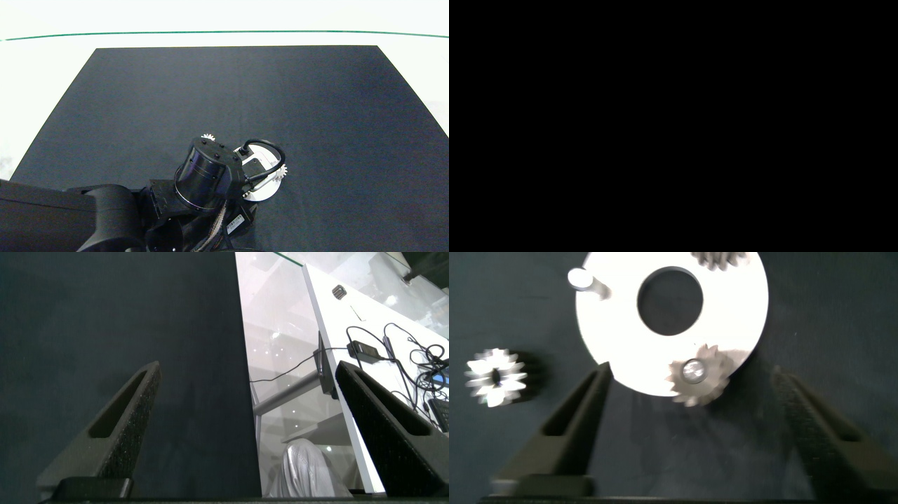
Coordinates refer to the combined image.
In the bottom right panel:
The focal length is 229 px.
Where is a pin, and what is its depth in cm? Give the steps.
Position in the image: (694, 370)
Opposite edges: (682, 371), (706, 371)
Size in the image = 706 - 682 = 24 px
Physical size ≈ 1.5 cm
Depth = focal length · physical size / size in the image = 229 · 1.5 / 24 = 14.3 cm
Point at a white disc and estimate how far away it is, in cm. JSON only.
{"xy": [743, 315], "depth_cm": 15.9}
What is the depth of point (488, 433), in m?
0.19
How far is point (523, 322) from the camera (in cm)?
18.5
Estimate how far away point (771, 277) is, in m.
0.16
